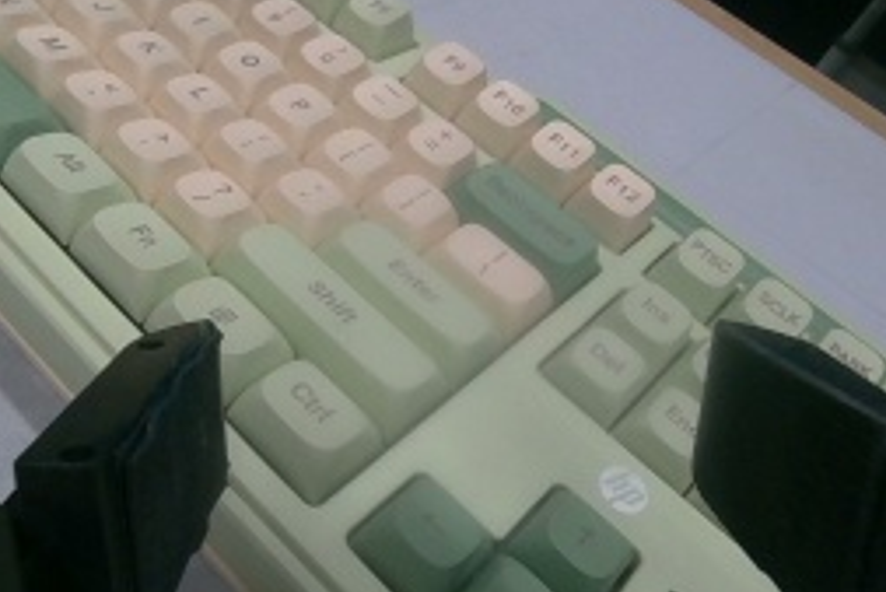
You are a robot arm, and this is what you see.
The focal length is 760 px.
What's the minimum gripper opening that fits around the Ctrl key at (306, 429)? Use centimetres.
About 2.2 cm
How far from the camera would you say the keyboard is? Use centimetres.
About 16.4 cm
